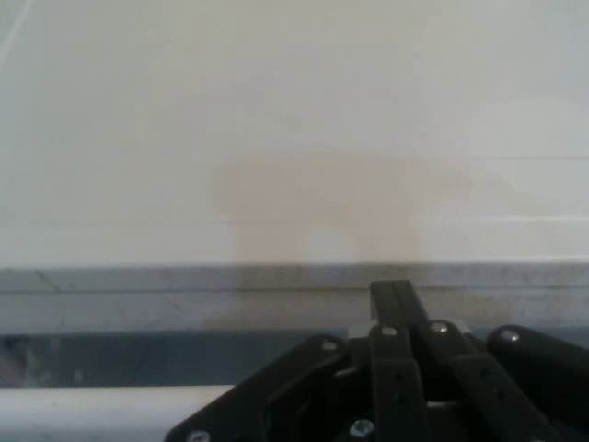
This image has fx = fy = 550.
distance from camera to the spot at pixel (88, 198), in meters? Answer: 0.23
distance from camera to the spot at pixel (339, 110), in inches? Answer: 10
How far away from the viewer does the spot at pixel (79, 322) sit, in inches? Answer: 9
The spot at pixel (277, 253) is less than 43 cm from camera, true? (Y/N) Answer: Y.
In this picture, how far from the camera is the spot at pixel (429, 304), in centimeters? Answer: 23
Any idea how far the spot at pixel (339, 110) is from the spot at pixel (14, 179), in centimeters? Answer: 15
